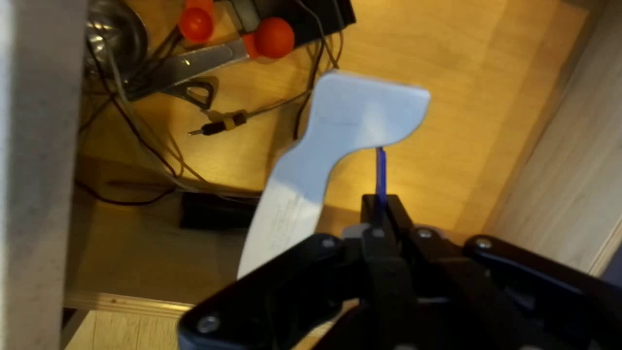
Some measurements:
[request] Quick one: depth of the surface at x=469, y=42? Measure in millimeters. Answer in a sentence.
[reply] Along the camera's viewing axis, the surface at x=469, y=42 is 251 mm out.
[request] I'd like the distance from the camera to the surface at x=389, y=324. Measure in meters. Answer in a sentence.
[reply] The surface at x=389, y=324 is at a depth of 0.074 m.
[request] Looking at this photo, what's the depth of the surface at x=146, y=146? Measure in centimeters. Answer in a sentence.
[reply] From the viewpoint of this photo, the surface at x=146, y=146 is 25.7 cm away.
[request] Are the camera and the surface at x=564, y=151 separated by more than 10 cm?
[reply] yes
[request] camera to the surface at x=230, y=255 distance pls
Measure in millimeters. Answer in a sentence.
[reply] The camera is separated from the surface at x=230, y=255 by 260 mm.
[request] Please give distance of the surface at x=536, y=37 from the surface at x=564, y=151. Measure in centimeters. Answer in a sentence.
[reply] The real-world distance between the surface at x=536, y=37 and the surface at x=564, y=151 is approximately 8.4 cm.
